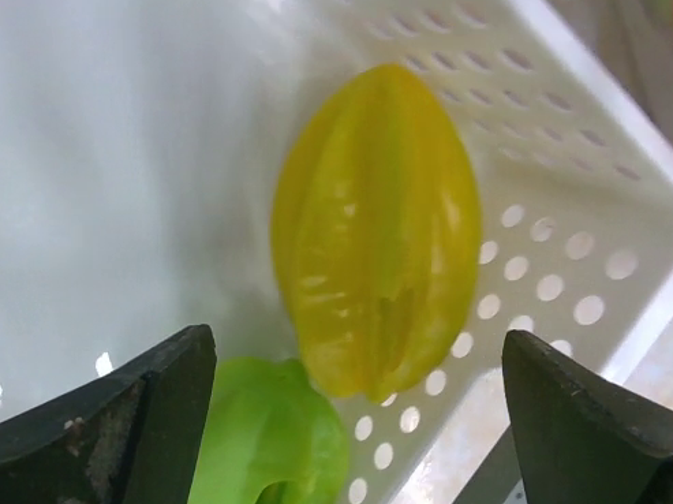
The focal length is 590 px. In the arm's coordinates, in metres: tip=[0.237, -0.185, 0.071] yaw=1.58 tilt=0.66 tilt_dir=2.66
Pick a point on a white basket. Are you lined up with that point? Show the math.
White basket: at (44, 104)
Going straight down, the gripper lands at: (336, 325)
Gap right in the image ≈ -0.069 m
Gap up in the image ≈ 0.058 m
Image right, in the arm's axes = (cos(yaw), sin(yaw)) = (cos(1.58), sin(1.58)) = (-0.009, 1.000)
Image up, in the arm's axes = (-sin(yaw), cos(yaw)) = (-1.000, -0.009)
Move = gap right * image right + gap up * image up = -0.069 * (-0.009, 1.000) + 0.058 * (-1.000, -0.009) = (-0.057, -0.070) m
Goal = tip + move = (0.237, -0.185) + (-0.057, -0.070) = (0.180, -0.255) m
Length of the move = sqrt((-0.057)^2 + (-0.070)^2) = 0.090 m
Lined up (within 0.02 m)? 0.090 >= 0.02, so no
